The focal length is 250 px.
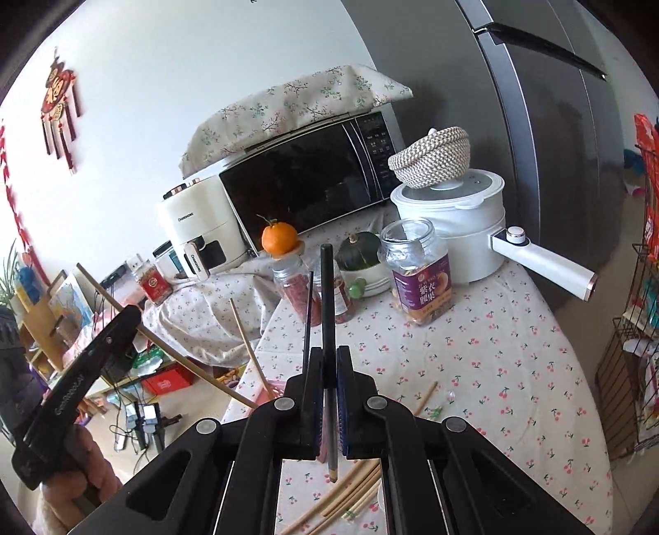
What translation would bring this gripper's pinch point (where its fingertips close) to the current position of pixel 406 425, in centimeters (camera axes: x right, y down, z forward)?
(2.2, 0.6, -6.0)

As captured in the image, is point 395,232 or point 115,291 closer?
point 395,232

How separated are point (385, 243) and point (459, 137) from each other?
9.90 inches

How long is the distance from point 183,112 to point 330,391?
41.78 inches

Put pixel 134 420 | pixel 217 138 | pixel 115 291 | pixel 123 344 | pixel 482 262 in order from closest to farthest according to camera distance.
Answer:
pixel 123 344, pixel 482 262, pixel 217 138, pixel 134 420, pixel 115 291

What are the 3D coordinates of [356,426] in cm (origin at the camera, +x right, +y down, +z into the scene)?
(0.8, 4.5, 7.4)

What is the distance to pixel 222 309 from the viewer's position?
0.710 metres

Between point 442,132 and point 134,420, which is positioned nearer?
point 442,132

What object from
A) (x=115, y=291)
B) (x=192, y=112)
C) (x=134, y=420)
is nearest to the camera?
(x=192, y=112)

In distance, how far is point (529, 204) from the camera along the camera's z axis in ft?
1.356

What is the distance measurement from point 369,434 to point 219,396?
0.998 meters

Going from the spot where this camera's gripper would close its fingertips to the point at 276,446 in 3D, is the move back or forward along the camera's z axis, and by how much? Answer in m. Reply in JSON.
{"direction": "back", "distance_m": 0.063}

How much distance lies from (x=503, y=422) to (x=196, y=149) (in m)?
0.756

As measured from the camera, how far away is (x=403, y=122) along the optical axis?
0.747 m

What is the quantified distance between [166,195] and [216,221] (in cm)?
21.5

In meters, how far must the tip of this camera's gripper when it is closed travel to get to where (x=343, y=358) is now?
0.021

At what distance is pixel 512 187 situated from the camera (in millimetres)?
439

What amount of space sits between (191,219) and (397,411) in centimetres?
73.3

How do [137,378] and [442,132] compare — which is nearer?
[442,132]

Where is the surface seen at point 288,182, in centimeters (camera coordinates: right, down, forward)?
(-10.7, -26.8, 58.9)

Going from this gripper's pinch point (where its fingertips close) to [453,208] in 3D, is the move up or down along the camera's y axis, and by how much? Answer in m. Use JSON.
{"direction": "up", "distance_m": 0.165}

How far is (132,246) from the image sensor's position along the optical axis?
2.822 ft

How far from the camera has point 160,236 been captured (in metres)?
0.875

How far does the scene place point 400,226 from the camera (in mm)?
397

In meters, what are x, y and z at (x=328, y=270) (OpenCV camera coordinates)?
(-0.001, -0.009, 0.114)

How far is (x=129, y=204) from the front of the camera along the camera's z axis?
77.4 centimetres

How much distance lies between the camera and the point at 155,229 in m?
0.856
